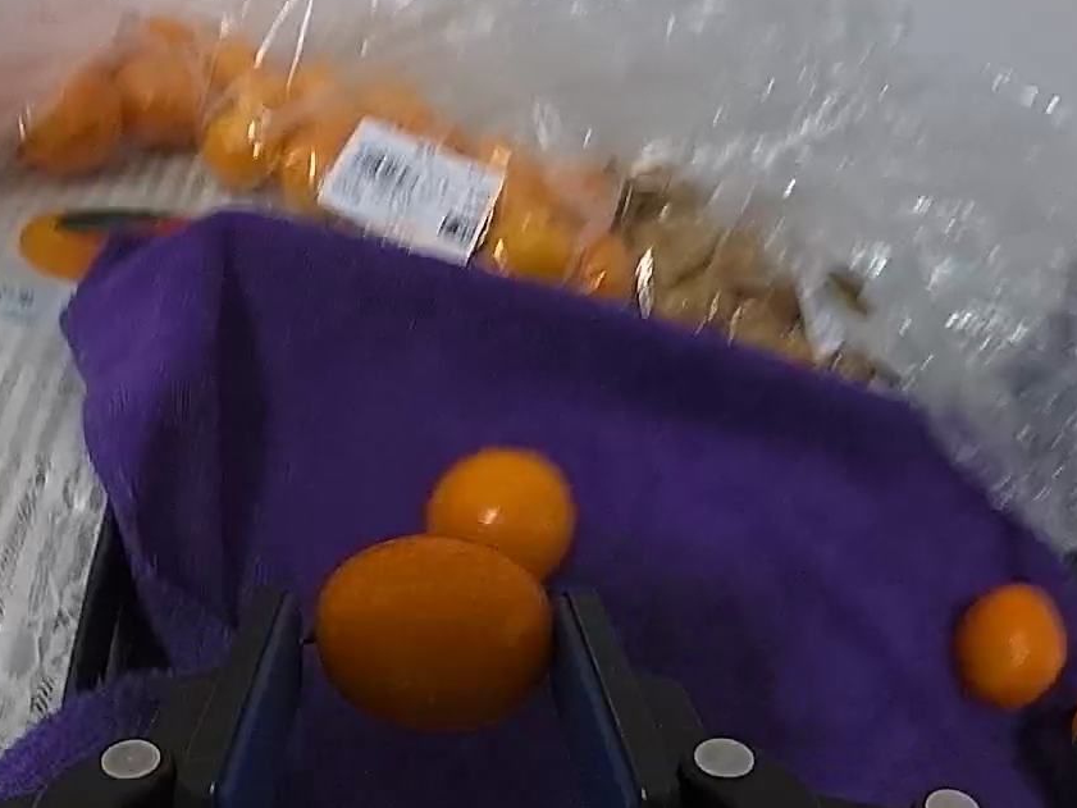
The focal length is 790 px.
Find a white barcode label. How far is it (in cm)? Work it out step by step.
Pixel: (397, 187)
Edge pixels: (336, 160), (487, 223)
Span in pixels = √((487 − 336)² + (223 − 160)²) = 164 px
Physical span ≈ 5.8 cm
Distance = focal length × physical span / span in pixels = 790 × 5.8 / 164 = 27.9 cm
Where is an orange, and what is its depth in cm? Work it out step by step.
Pixel: (433, 631)
Edge pixels: (432, 535), (432, 730)
Span in pixels = 730 − 535 = 195 px
Physical span ≈ 2.9 cm
Distance = focal length × physical span / span in pixels = 790 × 2.9 / 195 = 11.7 cm
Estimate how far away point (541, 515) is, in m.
0.173
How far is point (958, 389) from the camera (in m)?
0.272
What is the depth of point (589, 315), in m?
0.230
